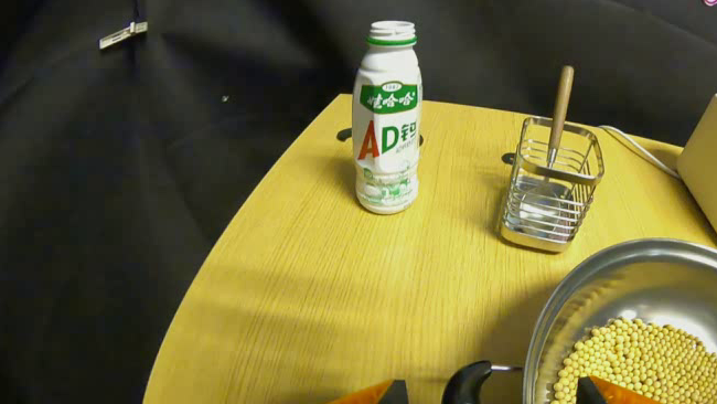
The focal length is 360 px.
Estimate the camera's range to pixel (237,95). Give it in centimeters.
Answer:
65.2 centimeters
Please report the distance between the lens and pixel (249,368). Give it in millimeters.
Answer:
229 millimeters
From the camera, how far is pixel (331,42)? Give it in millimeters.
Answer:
567 millimeters
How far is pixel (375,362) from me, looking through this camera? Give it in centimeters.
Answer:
22.6 centimeters
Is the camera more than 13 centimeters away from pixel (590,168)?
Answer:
yes
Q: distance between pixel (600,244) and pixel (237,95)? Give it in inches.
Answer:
26.6 inches
